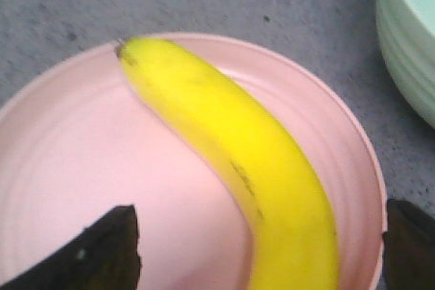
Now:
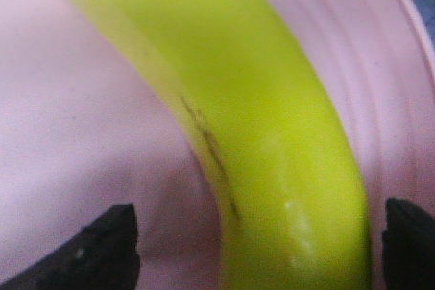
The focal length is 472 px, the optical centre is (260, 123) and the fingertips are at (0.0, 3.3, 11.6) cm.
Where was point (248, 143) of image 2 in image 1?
[265, 174]
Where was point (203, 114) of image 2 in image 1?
[242, 167]
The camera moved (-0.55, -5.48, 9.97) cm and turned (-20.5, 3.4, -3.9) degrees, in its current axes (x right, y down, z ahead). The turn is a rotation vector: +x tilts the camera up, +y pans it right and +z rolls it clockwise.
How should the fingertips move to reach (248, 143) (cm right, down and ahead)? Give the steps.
Match in image 1: (265, 174)
Lens distortion: small
Corrected for the turn = (265, 174) rotated by (20.5, -3.4, 3.9) degrees = (239, 2)
Disparity in y = 2 - 143 = -141 px
Pixels from centre = 2 - 123 = -121 px
Depth = (focal length * move down - pixels from centre * move ahead) / disparity = (472 * (-5.48) - (-121) * 9.97) / (-141) = (-2586.56 - (-1206.37)) / (-141) = -1380.19 / (-141) = 9.8 cm
Right of the camera = (x - centre x) * depth / focal length = (248 - 260) * 9.8 / 472 = -0.2 cm
Down from the camera = (y - centre y) * depth / focal length = (143 - 123) * 9.8 / 472 = 0.4 cm
From the fingertips = (right, down, depth) - fingertips = (-0.2, 0.4, 9.8) - (0.0, 3.3, 11.6) = (-0.2, -2.9, -1.8) cm
Between the fingers? no
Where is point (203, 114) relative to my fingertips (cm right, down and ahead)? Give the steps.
Match in image 1: (242, 167)
Lens distortion: small
Corrected for the turn = (242, 167) rotated by (20.5, -3.4, 3.9) degrees = (215, -8)
Disparity in y = -8 - 114 = -122 px
Pixels from centre = -8 - 123 = -131 px
Depth = (focal length * move down - pixels from centre * move ahead) / disparity = (472 * (-5.48) - (-131) * 9.97) / (-122) = (-2586.56 - (-1306.07)) / (-122) = -1280.49 / (-122) = 10.5 cm
Right of the camera = (x - centre x) * depth / focal length = (203 - 260) * 10.5 / 472 = -1.3 cm
Down from the camera = (y - centre y) * depth / focal length = (114 - 123) * 10.5 / 472 = -0.2 cm
From the fingertips = (right, down, depth) - fingertips = (-1.3, -0.2, 10.5) - (0.0, 3.3, 11.6) = (-1.3, -3.5, -1.1) cm
Between the fingers? no
